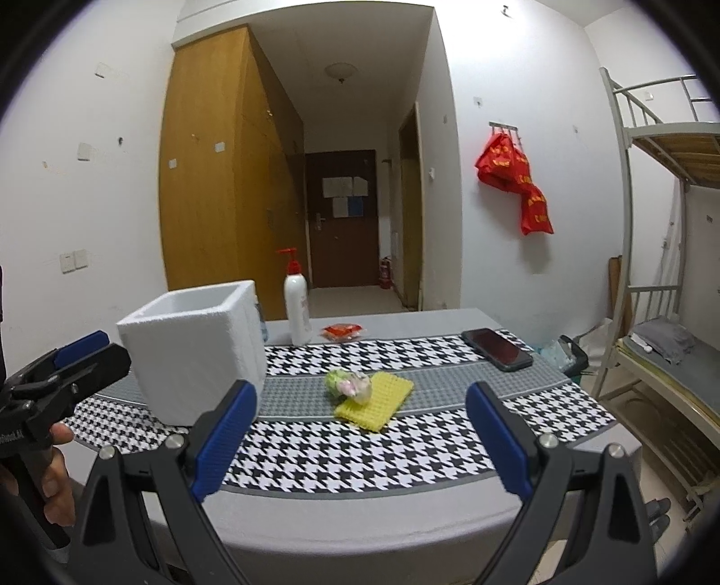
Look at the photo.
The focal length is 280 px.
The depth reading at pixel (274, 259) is 228 cm.
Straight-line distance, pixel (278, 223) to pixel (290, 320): 210 cm.
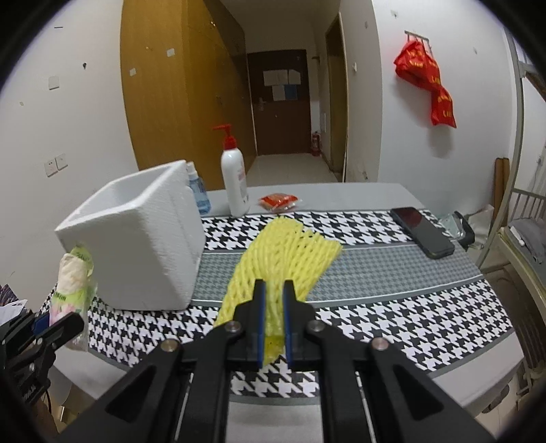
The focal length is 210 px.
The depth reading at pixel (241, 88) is 259 cm.
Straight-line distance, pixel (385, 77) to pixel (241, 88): 241 cm.
